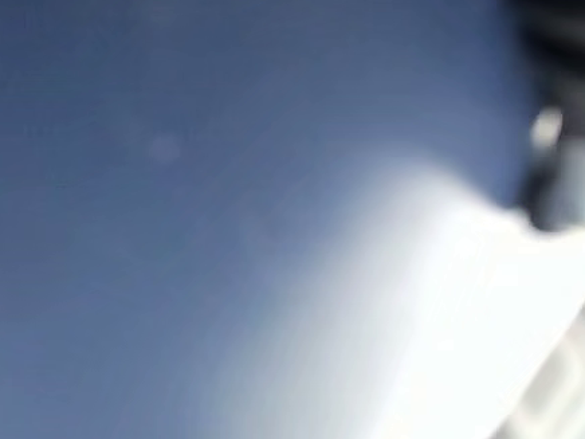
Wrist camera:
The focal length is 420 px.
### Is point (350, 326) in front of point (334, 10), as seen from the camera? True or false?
false

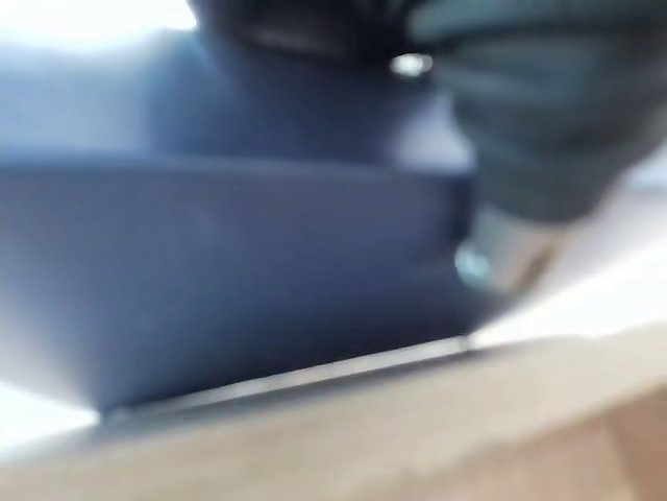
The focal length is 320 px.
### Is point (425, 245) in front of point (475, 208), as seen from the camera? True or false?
false

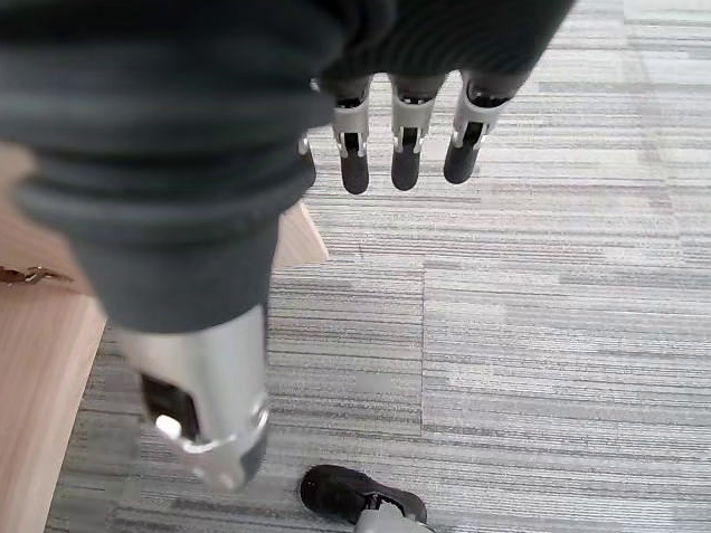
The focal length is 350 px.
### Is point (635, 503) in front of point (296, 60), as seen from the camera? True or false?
false

